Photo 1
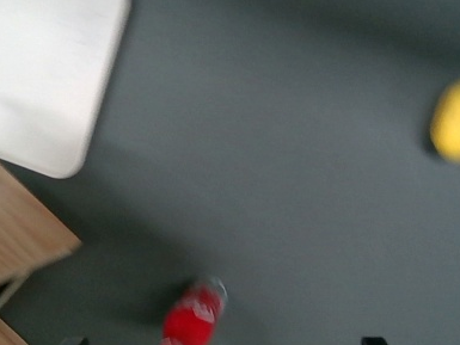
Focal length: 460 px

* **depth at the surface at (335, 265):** 58.0 centimeters
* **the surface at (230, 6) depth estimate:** 57.2 centimeters
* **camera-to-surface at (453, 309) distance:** 56.1 centimeters
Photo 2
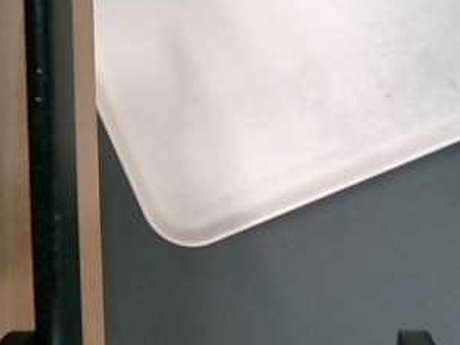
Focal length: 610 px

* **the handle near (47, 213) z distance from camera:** 14.0 centimeters
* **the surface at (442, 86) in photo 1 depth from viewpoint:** 53.5 centimeters
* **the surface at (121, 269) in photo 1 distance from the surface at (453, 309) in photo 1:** 43.5 centimeters
